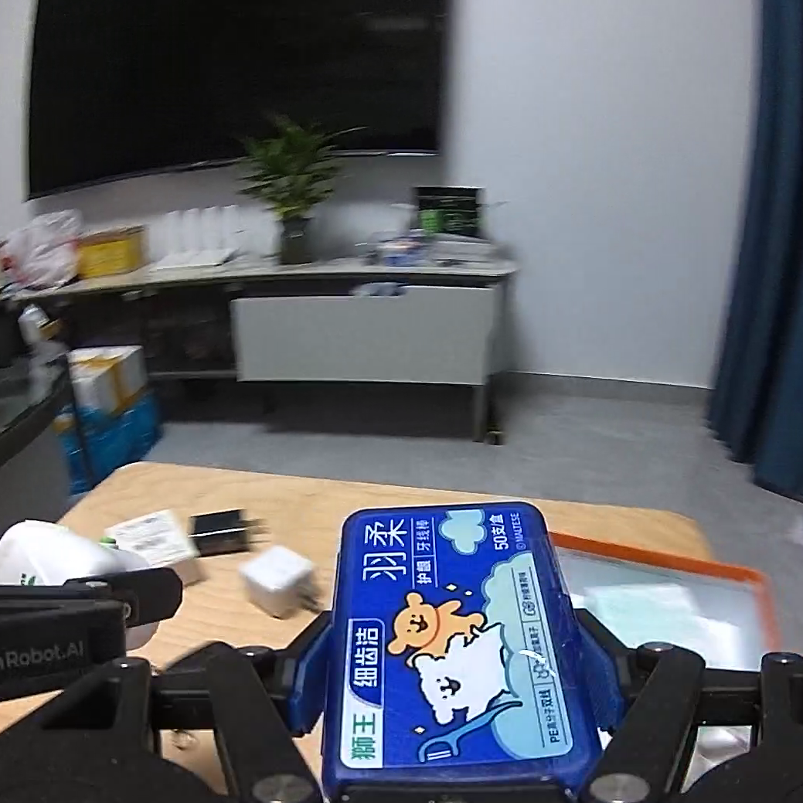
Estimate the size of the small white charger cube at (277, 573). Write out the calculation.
True span ≈ 5.1 cm
Edge pixels: (269, 547), (291, 617)
Span in the image = √((291 − 269)² + (617 − 547)²) = 73 px
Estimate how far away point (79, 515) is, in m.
0.454
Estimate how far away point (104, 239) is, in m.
1.332
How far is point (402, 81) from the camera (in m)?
1.262
